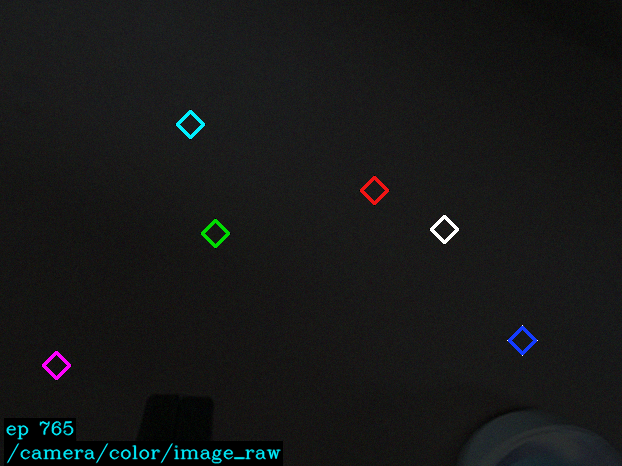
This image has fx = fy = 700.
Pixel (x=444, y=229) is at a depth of 21.9 inches.
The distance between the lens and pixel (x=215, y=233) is 20.3 inches.
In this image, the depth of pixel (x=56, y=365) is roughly 20.0 inches.
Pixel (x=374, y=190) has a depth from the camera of 21.2 inches.
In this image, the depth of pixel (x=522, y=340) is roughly 23.3 inches.
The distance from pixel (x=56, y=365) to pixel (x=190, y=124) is 8.2 inches.
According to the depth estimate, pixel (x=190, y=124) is 19.5 inches from the camera.
